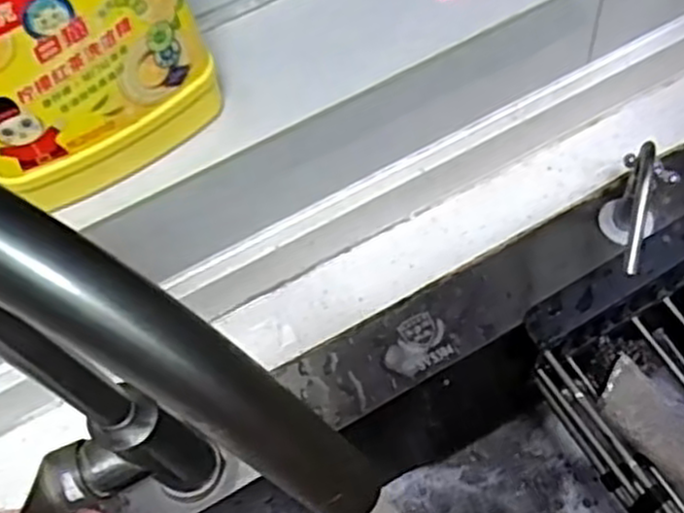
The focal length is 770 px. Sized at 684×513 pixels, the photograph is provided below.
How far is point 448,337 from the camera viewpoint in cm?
59.2

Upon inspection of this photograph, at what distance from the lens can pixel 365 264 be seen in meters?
0.634

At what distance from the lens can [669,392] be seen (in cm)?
62.5

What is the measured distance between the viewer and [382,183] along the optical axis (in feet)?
1.991

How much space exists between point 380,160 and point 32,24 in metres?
0.278

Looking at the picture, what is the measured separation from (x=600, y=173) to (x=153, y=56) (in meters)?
0.368

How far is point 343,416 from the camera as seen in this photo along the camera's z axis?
57.6 cm

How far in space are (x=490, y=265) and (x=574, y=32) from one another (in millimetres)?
190

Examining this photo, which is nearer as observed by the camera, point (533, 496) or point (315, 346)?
point (315, 346)

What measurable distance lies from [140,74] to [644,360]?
443 mm

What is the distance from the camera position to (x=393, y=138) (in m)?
0.620

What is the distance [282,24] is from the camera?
586 mm

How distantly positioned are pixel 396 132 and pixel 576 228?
167 millimetres

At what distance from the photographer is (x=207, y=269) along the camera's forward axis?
592 mm

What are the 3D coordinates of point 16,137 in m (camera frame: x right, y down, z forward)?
(-0.174, -0.061, 0.456)

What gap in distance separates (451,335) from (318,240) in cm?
12.9

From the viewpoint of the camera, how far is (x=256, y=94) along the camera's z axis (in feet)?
1.846

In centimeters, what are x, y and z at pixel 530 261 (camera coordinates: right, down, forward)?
(15.5, 0.5, 62.2)

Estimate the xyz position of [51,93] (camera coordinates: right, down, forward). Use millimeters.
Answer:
(-151, -83, 446)

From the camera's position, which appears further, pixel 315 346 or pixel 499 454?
pixel 499 454
